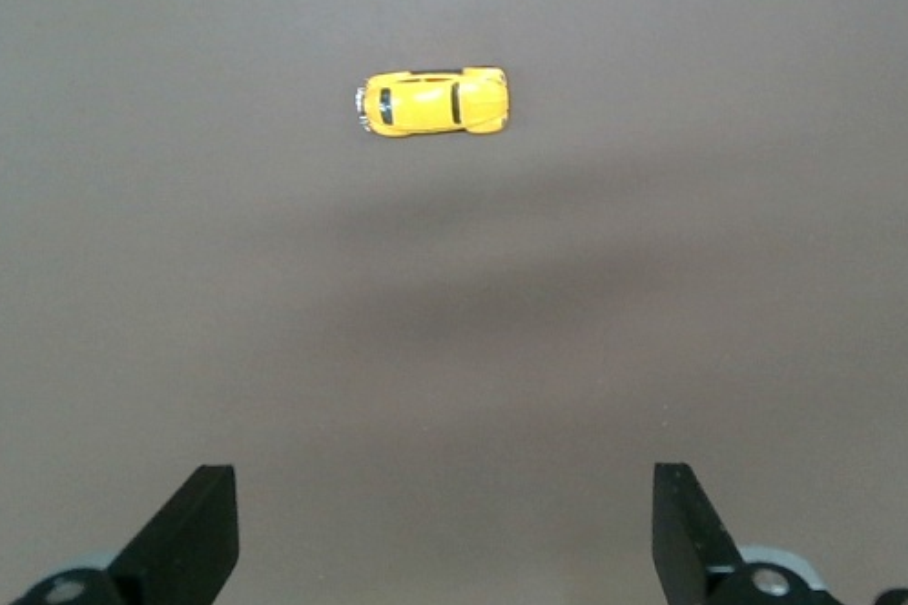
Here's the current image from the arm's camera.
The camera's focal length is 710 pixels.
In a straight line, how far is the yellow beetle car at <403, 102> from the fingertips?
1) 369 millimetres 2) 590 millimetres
1)
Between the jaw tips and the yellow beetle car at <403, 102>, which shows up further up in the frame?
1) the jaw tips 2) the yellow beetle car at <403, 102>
2)
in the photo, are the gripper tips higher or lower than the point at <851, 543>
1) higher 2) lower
1)
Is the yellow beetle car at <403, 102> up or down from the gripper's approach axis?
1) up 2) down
1)
